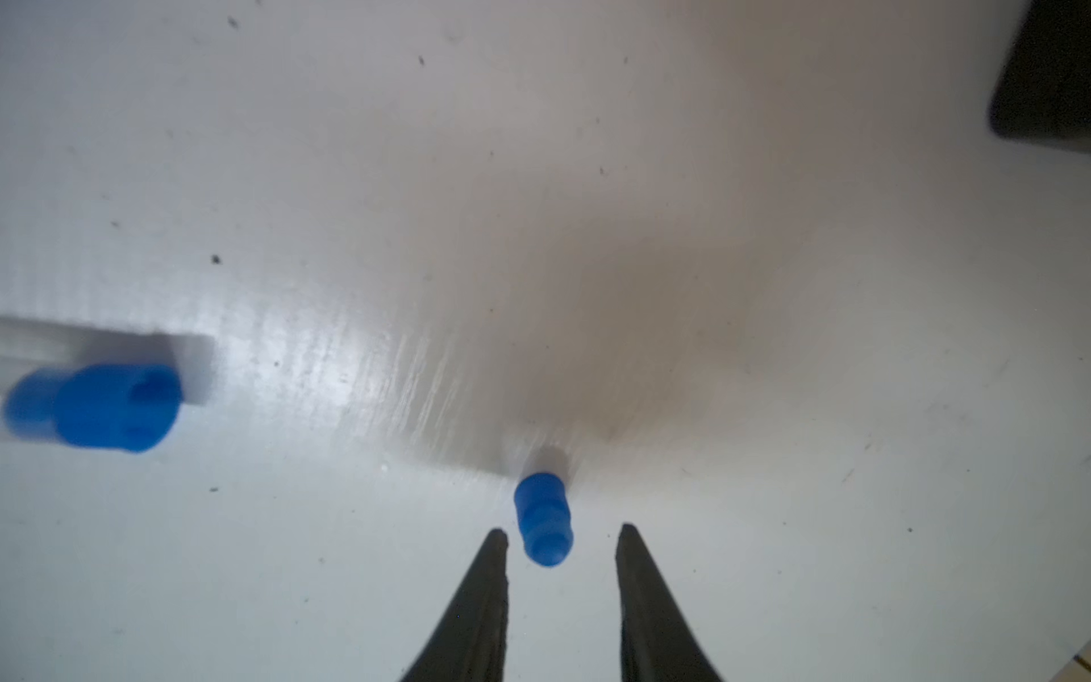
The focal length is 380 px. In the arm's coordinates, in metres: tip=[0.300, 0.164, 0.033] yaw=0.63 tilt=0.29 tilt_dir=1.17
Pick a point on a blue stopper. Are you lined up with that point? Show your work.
Blue stopper: pixel (543, 512)
Where the gripper would land: (546, 515)
Gap right in the picture: about -0.001 m
Gap up in the picture: about -0.001 m
Picture right, in the arm's axes = (cos(yaw), sin(yaw)) = (cos(0.63), sin(0.63)) = (0.808, 0.589)
Picture up, in the arm's axes = (-sin(yaw), cos(yaw)) = (-0.589, 0.808)
Move = gap right * picture right + gap up * picture up = -0.001 * (0.808, 0.589) + (-0.001) * (-0.589, 0.808) = (0.000, -0.001) m
Target = tip + move = (0.300, 0.164) + (0.000, -0.001) = (0.300, 0.163) m
Length of the move = sqrt(0.000^2 + (-0.001)^2) = 0.001 m
Lined up (within 0.02 m)? 0.001 < 0.02, so yes
